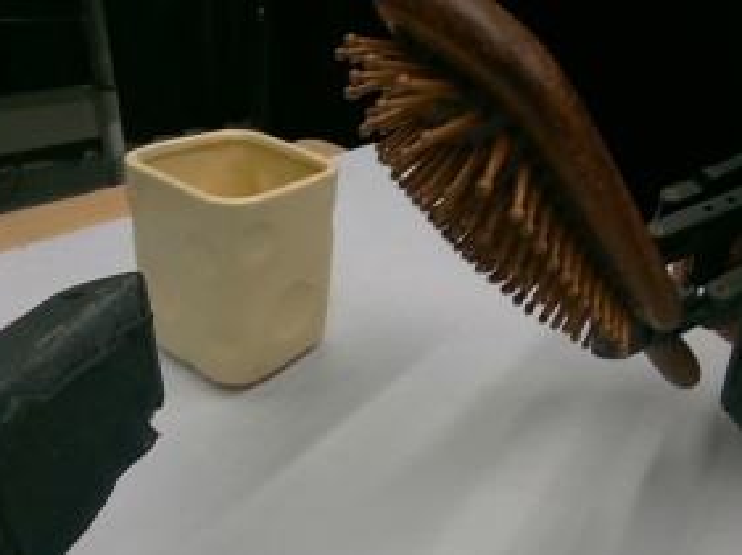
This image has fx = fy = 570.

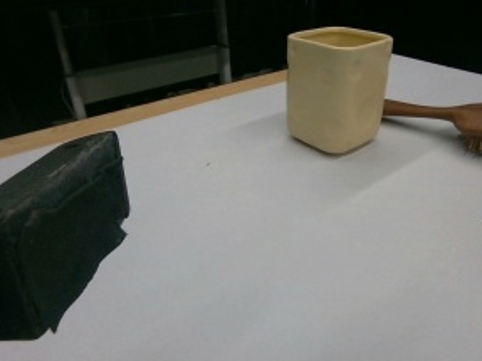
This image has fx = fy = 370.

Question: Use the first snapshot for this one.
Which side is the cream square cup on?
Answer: Left

